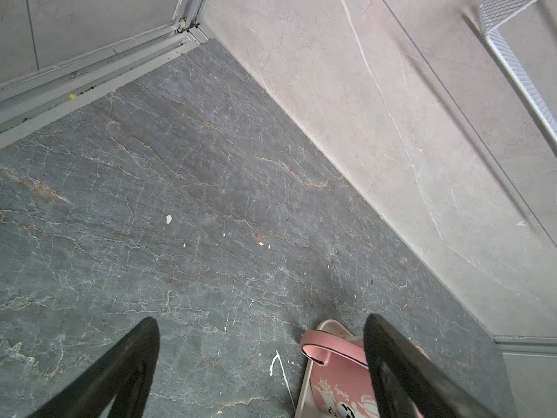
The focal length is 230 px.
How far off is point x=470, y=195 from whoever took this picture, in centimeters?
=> Point x=470, y=195 sits about 51.6 cm away.
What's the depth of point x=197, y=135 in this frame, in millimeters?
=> 331 mm.
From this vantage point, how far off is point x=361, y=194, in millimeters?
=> About 601 mm.
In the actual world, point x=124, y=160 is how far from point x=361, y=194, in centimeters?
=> About 51.7 cm apart.
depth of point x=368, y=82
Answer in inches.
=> It's about 17.1 in away.
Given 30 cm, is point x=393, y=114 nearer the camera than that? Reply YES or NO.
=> NO
